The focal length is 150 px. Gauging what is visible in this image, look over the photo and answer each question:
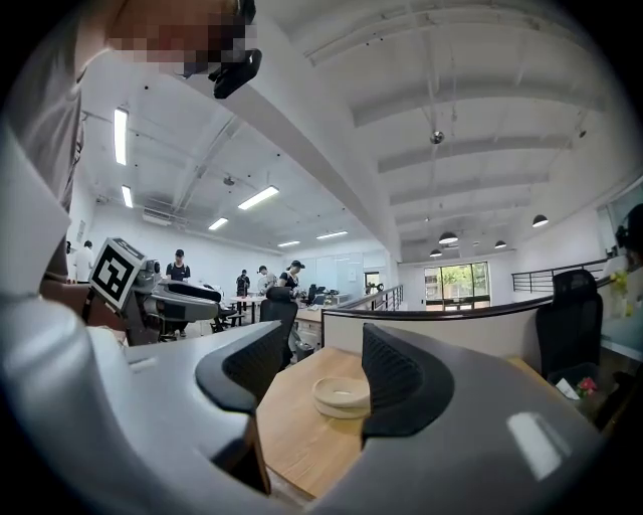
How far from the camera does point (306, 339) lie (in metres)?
3.10

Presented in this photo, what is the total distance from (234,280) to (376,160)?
6.34 m

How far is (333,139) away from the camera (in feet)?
4.19

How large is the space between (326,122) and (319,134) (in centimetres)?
30.5

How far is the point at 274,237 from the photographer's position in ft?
23.39

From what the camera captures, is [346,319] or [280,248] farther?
[280,248]

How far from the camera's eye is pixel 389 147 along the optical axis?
253.5cm

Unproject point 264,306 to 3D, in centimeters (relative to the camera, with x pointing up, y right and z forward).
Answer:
(-64.4, -65.2, 170.0)

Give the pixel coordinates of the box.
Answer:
(342, 395)

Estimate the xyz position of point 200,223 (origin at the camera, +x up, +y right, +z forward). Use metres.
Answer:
(1.054, -4.394, 4.735)

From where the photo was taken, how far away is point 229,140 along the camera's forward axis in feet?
6.47

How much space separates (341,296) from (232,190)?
188.63 inches

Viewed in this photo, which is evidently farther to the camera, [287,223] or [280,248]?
[280,248]

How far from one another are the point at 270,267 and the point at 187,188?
477.5cm

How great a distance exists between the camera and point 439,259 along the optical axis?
5825mm

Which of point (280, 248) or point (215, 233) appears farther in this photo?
point (280, 248)

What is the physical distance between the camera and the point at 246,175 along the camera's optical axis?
3.24m

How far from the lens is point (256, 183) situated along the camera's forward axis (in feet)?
11.81
